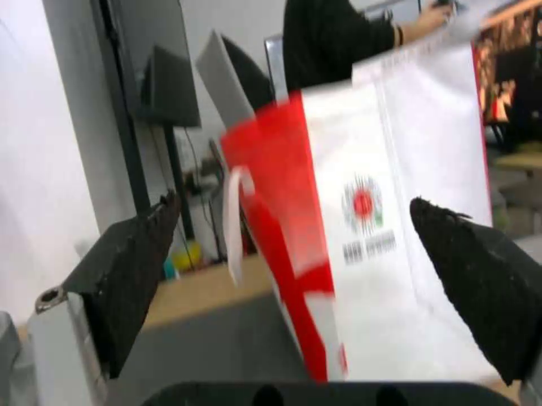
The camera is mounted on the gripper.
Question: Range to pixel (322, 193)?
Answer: roughly 0.260 meters

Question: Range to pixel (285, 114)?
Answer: roughly 0.259 meters

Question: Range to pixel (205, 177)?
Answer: roughly 2.392 meters

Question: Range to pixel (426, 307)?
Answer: roughly 0.276 meters

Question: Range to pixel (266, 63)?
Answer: roughly 2.839 meters

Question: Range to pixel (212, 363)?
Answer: roughly 0.472 meters

